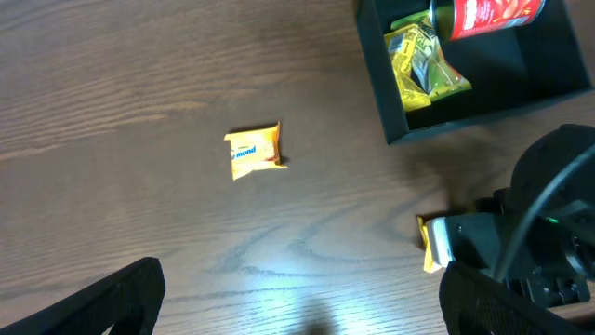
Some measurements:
Input: is the green packet near x=442, y=82 left of the gripper?
Output: No.
Input: Which way do you shift the gripper sideways to widen the gap between it and the can near x=463, y=19?
Output: Left.
Input: What horizontal direction, left or right, takes the green packet near x=442, y=82 to the yellow snack packet near x=255, y=143 in this picture?
Output: Left.
Input: which way does the container near x=519, y=61 need to move to get to the yellow snack packet near x=255, y=143? left or right?
Output: Left.
Input: Which way does the green packet near x=442, y=82 have to go in the picture to reach the yellow snack packet near x=255, y=143? Up or down?
Output: Down.
Input: In the image, to move the container near x=519, y=61 to the yellow snack packet near x=255, y=143, is the direction down or up?
Output: Down.
Input: Which direction on screen, down or up, brings the green packet near x=442, y=82 to the can near x=463, y=19?
Output: Up.
